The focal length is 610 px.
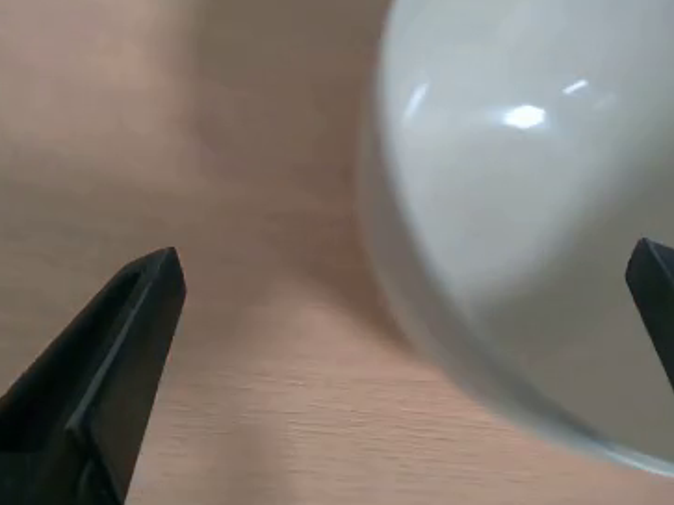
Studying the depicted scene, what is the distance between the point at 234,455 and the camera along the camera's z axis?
169 millimetres

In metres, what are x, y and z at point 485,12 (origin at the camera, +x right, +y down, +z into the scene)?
(0.044, -0.071, 0.181)

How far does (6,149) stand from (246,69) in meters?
0.080

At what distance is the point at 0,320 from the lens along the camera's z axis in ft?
0.536

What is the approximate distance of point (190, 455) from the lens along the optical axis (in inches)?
6.51

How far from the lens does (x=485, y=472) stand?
0.623ft

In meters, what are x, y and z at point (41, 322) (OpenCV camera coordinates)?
(-0.080, 0.019, 0.166)

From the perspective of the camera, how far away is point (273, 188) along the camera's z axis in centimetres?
20.3

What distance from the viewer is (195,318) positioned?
0.588ft

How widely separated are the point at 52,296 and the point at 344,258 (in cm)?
8.7

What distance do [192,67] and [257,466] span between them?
0.131 m

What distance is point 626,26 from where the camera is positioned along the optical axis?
0.186m

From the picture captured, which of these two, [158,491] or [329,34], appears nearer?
[158,491]

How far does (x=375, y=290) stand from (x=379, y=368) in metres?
0.026

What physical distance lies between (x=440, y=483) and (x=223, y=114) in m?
0.139

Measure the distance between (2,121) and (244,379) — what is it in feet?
0.339

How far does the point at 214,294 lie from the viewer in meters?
0.184

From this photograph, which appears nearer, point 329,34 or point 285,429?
point 285,429

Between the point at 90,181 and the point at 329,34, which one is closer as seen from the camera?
the point at 90,181

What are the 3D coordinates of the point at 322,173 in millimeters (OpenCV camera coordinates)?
(-5, -27, 210)

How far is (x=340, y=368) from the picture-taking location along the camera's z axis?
7.39 inches
